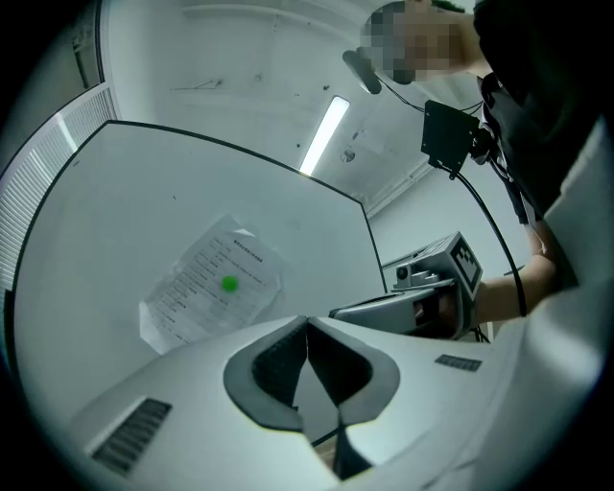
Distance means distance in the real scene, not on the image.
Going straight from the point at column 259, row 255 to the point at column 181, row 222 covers 18.0 cm.
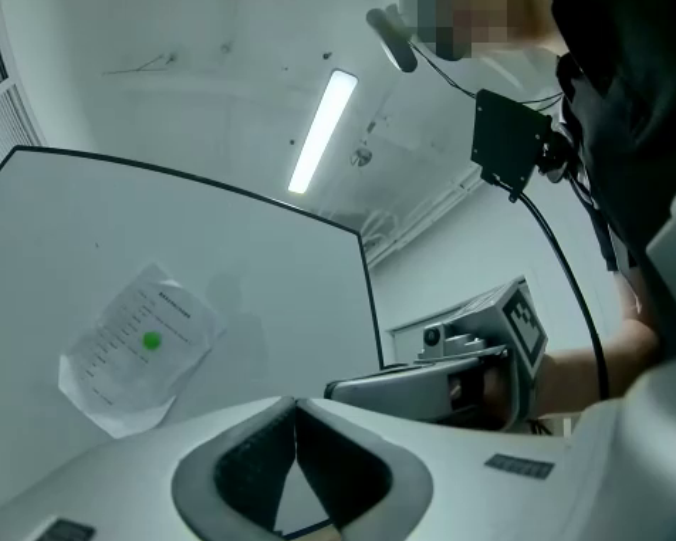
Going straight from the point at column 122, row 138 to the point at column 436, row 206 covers 371.5 cm.
